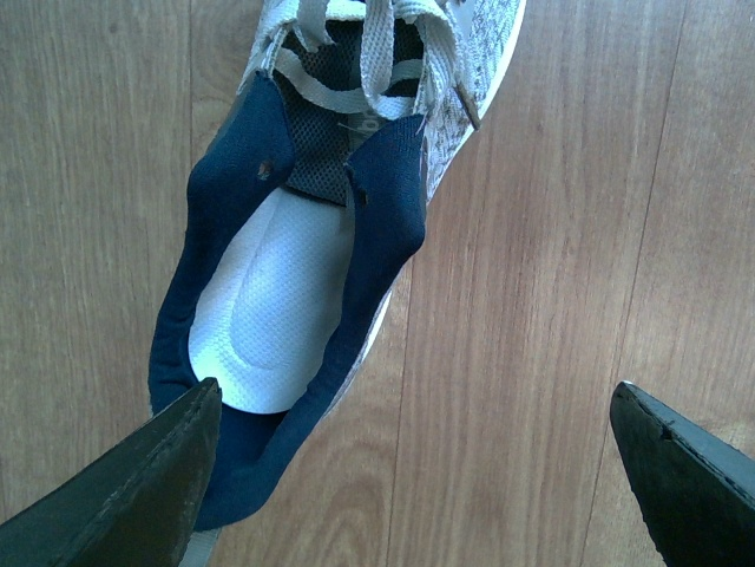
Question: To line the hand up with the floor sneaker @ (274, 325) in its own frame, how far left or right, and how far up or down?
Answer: left by 4.6 cm / down by 2.7 cm

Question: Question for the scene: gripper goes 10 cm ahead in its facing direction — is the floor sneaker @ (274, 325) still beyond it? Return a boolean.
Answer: false

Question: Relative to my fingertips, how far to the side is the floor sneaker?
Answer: left by 4.6 cm

